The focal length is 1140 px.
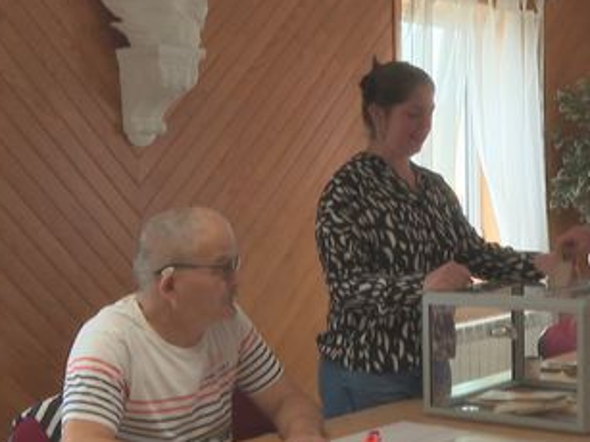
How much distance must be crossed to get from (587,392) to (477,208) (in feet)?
11.5

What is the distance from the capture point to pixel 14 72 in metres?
3.73

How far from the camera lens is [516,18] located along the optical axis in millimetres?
5886

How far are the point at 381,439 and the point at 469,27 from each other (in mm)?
3698

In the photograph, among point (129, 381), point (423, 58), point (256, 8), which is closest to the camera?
point (129, 381)

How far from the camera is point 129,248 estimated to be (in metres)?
4.11

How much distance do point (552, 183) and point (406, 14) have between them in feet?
5.33

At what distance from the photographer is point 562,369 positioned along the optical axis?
2368mm

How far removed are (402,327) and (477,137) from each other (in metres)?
3.15

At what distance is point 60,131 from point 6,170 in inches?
9.6

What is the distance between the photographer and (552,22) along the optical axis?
20.8 feet

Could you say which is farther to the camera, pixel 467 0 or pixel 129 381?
pixel 467 0

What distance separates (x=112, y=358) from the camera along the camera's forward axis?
2074mm

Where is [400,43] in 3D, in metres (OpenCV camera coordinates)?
(0.48, -0.82, 5.20)

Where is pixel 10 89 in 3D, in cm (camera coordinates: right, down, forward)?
(-90, -42, 372)

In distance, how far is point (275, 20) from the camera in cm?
459

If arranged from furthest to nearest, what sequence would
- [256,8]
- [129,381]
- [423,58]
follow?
[423,58] → [256,8] → [129,381]

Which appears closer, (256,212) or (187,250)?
(187,250)

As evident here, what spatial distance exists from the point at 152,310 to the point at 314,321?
8.73 feet

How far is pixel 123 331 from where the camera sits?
213 centimetres

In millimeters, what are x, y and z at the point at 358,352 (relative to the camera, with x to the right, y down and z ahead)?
(149, 307, 2670)

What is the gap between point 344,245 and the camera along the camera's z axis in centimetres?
256
